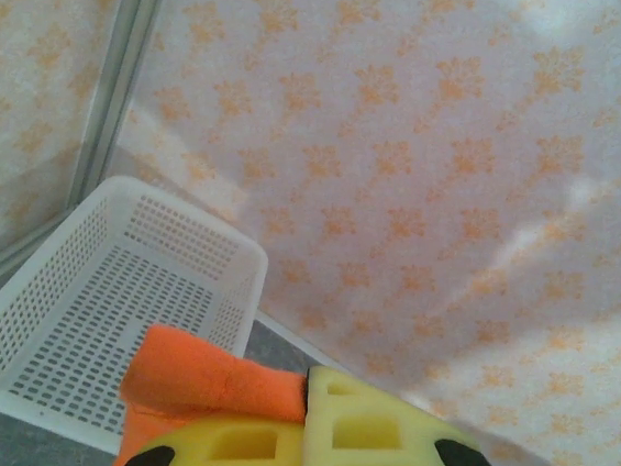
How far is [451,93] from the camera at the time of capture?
0.490 m

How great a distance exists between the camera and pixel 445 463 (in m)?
0.058

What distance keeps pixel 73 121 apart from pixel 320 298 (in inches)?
17.39

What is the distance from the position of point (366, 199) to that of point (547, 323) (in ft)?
1.026

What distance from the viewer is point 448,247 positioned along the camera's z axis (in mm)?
594

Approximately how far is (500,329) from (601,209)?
0.729 ft

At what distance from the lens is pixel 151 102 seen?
60.4cm

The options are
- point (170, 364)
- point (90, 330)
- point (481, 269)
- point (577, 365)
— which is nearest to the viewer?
point (170, 364)

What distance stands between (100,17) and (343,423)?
55.3 cm

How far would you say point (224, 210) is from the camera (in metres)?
0.667

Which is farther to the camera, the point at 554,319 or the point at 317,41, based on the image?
the point at 554,319

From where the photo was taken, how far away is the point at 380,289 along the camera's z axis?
0.662 metres

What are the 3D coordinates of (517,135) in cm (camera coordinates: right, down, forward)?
(23.4, -11.0, 49.3)

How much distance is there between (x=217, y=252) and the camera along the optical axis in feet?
2.197

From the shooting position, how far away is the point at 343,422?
0.071 meters

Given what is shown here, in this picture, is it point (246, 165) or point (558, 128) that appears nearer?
point (558, 128)

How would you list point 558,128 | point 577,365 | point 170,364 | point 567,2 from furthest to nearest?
point 577,365 > point 558,128 > point 567,2 > point 170,364

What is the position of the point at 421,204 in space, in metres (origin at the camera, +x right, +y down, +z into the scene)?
(0.146, -0.037, 0.572)

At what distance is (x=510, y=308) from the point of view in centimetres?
61.6

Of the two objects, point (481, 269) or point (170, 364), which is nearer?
point (170, 364)

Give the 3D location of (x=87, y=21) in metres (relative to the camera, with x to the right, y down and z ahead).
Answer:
(-0.245, -0.233, 0.466)

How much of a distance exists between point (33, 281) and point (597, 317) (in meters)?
0.706

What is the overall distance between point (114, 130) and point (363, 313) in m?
0.473
